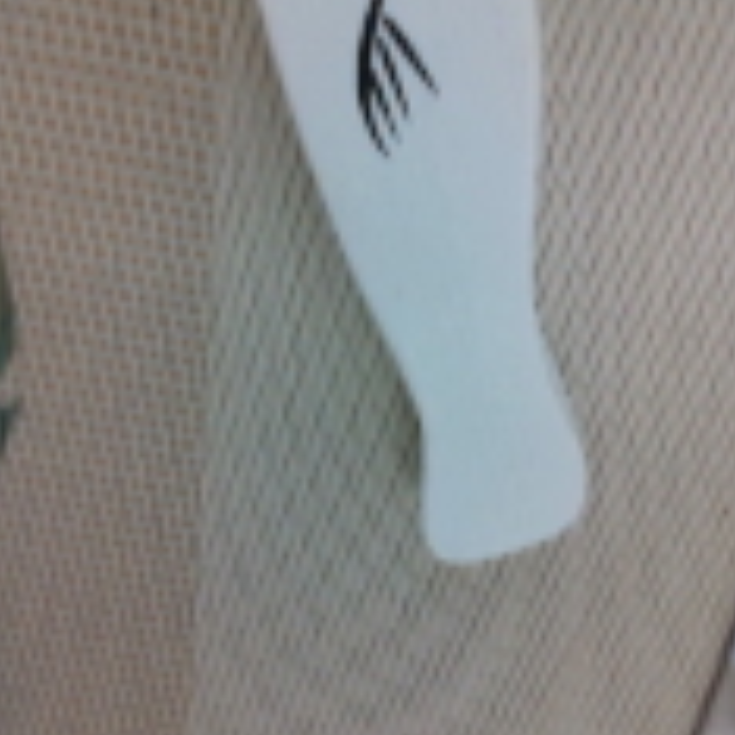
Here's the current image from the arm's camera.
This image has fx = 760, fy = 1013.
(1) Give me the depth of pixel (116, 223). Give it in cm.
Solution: 11.5
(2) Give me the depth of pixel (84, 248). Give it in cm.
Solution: 11.6
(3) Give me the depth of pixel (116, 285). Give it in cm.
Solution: 11.8
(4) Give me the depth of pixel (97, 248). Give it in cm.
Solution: 11.6
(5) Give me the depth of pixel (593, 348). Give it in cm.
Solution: 12.1
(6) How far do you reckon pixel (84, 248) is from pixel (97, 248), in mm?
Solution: 2
